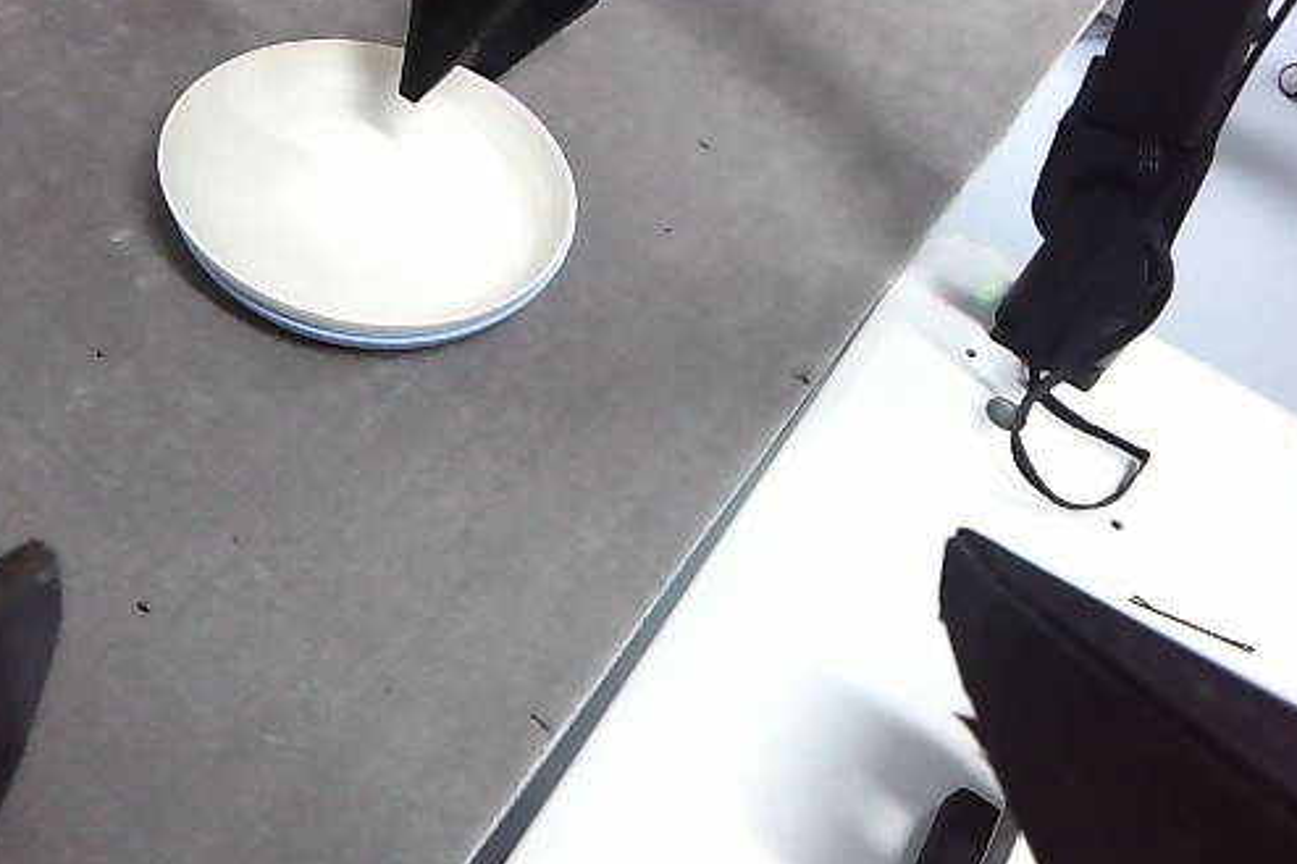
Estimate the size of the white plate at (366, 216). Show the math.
Real size ~ 20.1 cm
Edge pixels: (162, 168), (576, 220)
Size in the image = sqrt((576 - 162)**2 + (220 - 168)**2) = 417 px
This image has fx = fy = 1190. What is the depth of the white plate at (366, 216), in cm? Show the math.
Depth = focal length * real size / size in the image = 1190 * 20.1 / 417 = 57.4 cm
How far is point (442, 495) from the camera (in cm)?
51.4
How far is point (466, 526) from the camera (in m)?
0.505
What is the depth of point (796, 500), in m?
0.539
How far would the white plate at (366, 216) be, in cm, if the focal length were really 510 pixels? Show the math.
Depth = focal length * real size / size in the image = 510 * 20.1 / 417 = 24.6 cm
